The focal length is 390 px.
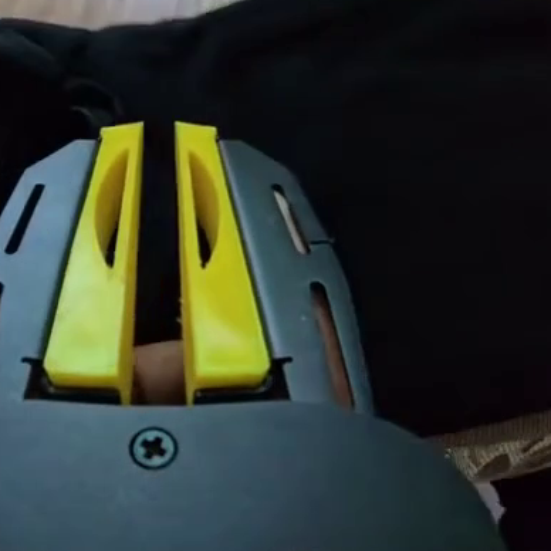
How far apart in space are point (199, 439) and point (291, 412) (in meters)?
0.014

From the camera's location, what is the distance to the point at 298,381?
0.071 metres

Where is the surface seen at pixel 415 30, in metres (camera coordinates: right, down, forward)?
(0.089, -0.131, 0.197)

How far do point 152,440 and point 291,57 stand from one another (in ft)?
0.719

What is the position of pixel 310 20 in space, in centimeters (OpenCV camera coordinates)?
(2.9, -15.0, 20.9)

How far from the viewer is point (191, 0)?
29.9cm

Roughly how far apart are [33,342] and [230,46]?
0.223 meters

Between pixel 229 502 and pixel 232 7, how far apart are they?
0.271m

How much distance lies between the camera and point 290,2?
0.699ft

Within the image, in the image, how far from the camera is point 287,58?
212mm

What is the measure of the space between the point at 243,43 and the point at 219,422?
0.230 metres

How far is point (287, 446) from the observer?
0.057m

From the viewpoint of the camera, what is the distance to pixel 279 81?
0.211 m

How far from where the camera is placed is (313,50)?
21.0 cm

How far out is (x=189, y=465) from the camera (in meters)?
0.053

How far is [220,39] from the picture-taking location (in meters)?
0.221

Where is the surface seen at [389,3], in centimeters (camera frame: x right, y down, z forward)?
(7.9, -15.4, 20.1)
